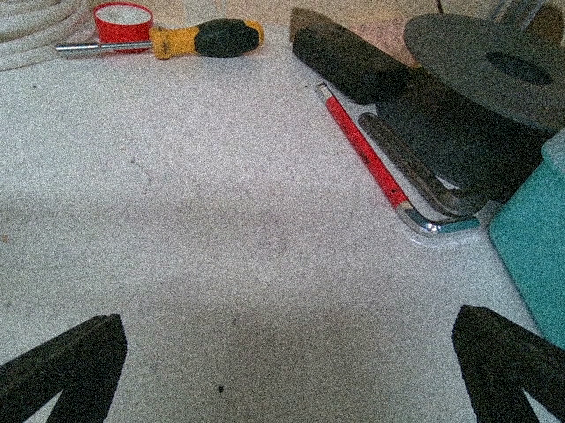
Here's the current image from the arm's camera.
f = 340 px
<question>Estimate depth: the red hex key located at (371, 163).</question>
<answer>~25 cm.</answer>
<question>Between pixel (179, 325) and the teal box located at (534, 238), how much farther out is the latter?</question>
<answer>~4 cm.</answer>
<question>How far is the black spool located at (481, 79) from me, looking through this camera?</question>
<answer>~24 cm.</answer>
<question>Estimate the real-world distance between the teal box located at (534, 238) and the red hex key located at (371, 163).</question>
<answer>~11 cm.</answer>
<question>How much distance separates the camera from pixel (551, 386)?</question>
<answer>~6 cm.</answer>
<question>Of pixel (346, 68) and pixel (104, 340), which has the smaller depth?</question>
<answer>Pixel (104, 340).</answer>
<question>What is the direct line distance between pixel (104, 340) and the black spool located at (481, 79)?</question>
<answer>~28 cm.</answer>
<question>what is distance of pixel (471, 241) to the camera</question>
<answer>~23 cm.</answer>
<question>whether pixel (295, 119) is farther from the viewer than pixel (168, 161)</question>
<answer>Yes.</answer>
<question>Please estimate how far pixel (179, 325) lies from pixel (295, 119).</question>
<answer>~19 cm.</answer>
